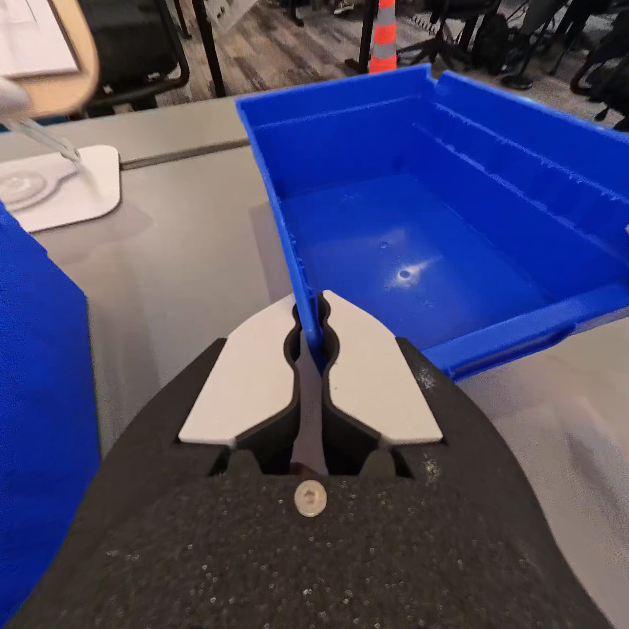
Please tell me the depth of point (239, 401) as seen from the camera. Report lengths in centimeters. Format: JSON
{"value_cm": 7}
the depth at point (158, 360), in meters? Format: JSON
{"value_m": 0.22}
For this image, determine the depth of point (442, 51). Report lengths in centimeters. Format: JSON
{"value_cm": 222}
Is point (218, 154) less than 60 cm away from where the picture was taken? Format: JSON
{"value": true}
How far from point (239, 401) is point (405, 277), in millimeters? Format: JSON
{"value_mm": 205}
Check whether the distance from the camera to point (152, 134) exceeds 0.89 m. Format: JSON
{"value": false}
